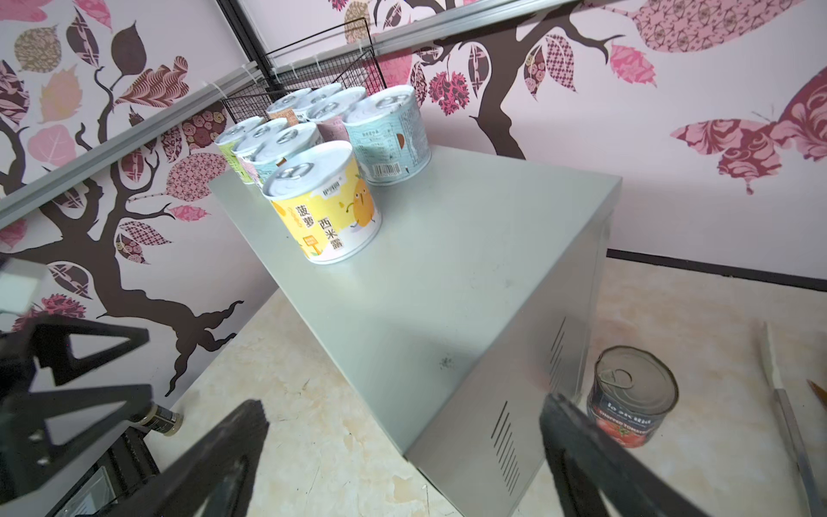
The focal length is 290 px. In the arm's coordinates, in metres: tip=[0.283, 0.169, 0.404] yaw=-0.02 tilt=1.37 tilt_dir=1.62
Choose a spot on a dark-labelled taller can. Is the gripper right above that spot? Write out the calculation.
Dark-labelled taller can: at (630, 398)
Spot straight below the gripper: (429, 457)
Offset right in the image: about 0.174 m
Offset up in the image: about 0.102 m
Image right, in the arm's axes = (cos(yaw), sin(yaw)) = (cos(-0.02), sin(-0.02)) = (1.000, -0.020)
Image up, in the arm's axes = (-sin(yaw), cos(yaw)) = (0.020, 1.000)
Move = offset right * image right + offset up * image up = 0.174 * (1.000, -0.020) + 0.102 * (0.020, 1.000) = (0.176, 0.099) m
New position = tip + move = (0.283, 0.169) + (0.176, 0.099) = (0.459, 0.268) m
Length of the move = sqrt(0.176^2 + 0.099^2) = 0.202 m
Lined up (within 0.02 m)? 0.202 >= 0.02, so no
